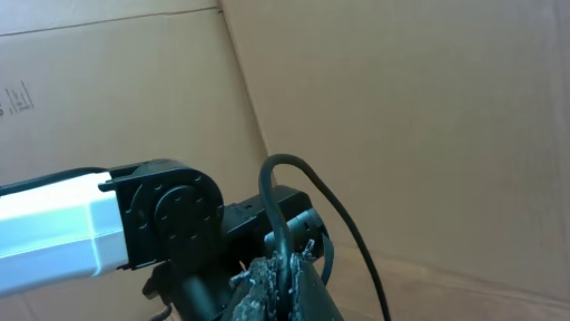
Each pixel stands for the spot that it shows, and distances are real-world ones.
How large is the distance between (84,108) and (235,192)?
43.8 cm

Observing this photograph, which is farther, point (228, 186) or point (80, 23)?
point (228, 186)

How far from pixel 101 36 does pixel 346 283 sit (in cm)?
79.0

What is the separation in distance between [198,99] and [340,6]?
501 millimetres

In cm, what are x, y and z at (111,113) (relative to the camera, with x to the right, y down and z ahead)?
(-40.7, -11.2, 85.2)

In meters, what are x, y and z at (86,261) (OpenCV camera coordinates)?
(-0.119, 0.060, 0.221)

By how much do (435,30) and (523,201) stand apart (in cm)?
28.3

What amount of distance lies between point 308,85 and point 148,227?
1.908ft

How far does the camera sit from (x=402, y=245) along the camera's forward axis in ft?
2.446

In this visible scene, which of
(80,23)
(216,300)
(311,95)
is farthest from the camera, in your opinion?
(80,23)

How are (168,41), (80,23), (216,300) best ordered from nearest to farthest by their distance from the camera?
(216,300) → (80,23) → (168,41)

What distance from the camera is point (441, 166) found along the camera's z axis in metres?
0.603

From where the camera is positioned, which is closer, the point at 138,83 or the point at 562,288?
the point at 562,288

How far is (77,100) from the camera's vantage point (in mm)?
810

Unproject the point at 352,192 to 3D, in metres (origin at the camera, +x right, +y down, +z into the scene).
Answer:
(0.148, 0.069, 0.792)

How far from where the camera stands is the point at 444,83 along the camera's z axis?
538mm

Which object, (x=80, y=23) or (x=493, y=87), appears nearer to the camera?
(x=493, y=87)

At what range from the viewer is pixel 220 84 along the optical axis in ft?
3.352

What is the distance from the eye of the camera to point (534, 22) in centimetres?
42.3

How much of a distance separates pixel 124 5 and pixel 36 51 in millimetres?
231

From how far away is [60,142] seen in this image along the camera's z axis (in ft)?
2.579

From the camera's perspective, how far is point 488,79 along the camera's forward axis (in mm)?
490

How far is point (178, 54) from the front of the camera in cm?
95.4
